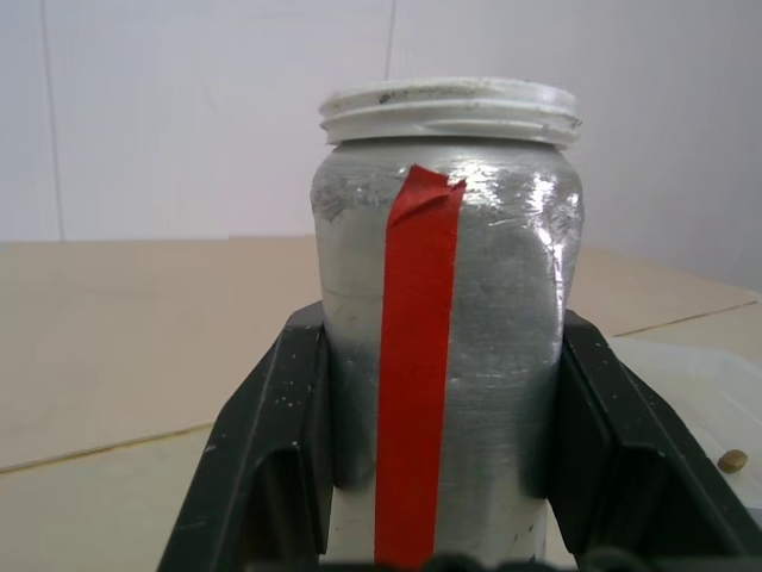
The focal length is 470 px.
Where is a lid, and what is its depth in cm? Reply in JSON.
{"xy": [437, 106], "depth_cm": 6.1}
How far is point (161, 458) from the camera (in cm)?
21.0
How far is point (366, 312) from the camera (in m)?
0.067
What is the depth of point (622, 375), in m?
0.067
